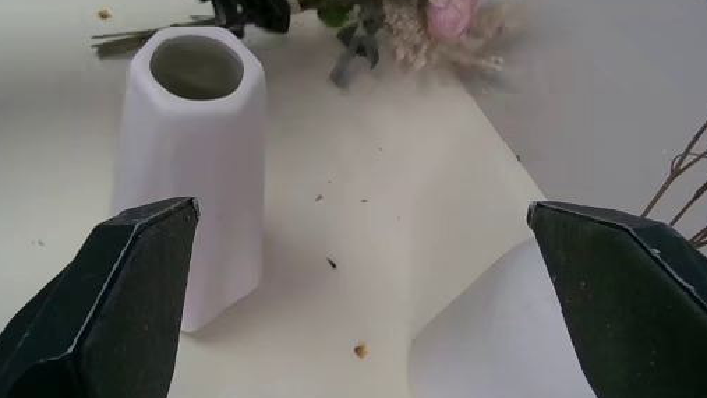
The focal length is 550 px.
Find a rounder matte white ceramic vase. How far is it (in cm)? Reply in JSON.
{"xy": [191, 136], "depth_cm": 18.7}
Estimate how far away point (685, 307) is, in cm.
6.5
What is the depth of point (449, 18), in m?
0.43
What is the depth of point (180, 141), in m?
0.19
